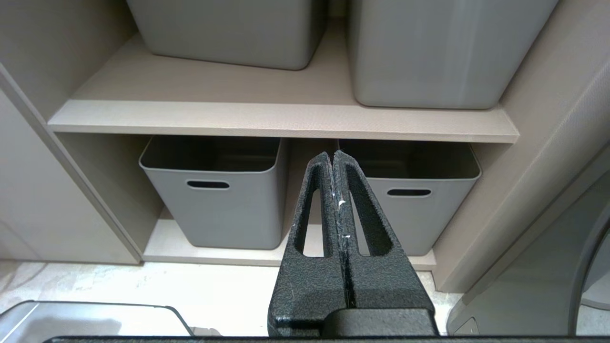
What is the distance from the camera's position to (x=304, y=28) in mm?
488

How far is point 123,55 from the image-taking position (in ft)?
1.91

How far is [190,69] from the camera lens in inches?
21.54

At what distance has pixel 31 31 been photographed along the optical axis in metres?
0.42

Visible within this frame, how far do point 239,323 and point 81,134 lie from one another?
47.1 centimetres

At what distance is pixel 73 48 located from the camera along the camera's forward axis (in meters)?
0.49

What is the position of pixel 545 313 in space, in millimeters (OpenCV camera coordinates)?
(304, 182, 388)

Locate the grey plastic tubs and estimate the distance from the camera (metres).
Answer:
(216, 190), 0.552 metres

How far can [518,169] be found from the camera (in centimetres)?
43.8

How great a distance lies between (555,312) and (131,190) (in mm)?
750

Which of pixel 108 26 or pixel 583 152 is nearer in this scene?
pixel 583 152

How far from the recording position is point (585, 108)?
0.35 meters

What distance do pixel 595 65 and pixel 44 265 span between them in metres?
1.07

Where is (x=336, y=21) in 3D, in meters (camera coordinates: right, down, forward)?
(0.066, -0.336, 0.693)

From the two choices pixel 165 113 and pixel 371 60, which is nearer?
pixel 371 60

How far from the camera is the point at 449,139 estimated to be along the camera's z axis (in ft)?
1.44

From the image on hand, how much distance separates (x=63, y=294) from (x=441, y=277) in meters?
0.85

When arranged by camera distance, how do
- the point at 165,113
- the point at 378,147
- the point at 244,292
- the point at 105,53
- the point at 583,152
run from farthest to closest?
the point at 378,147 → the point at 244,292 → the point at 105,53 → the point at 165,113 → the point at 583,152
